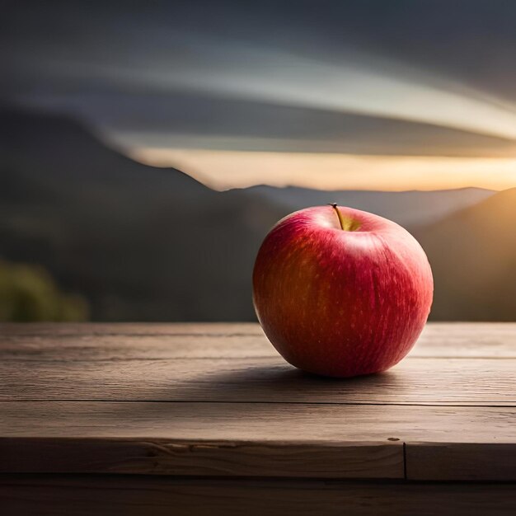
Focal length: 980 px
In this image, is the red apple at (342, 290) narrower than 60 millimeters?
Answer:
No.
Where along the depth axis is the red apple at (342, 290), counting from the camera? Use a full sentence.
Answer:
Relative to the camera, the red apple at (342, 290) sits at a depth of 43 centimeters.
